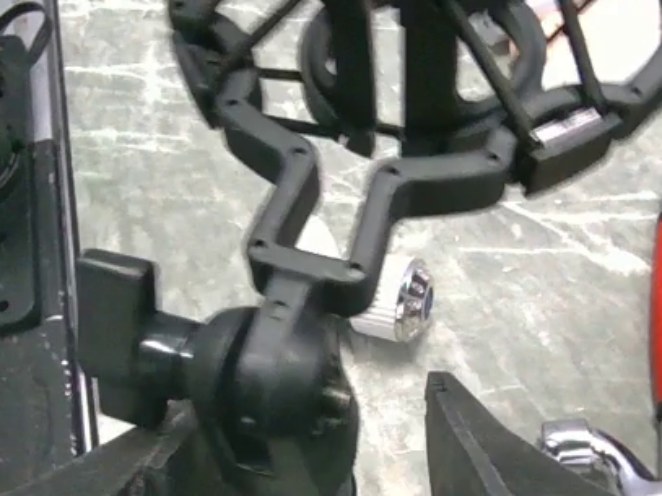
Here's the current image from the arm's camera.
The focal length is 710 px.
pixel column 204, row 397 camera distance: 10.3 centimetres
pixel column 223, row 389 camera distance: 10.3 centimetres
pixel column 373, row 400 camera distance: 31.1 centimetres
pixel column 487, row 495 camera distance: 7.9 centimetres
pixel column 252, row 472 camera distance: 11.3 centimetres
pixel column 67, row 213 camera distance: 37.7 centimetres
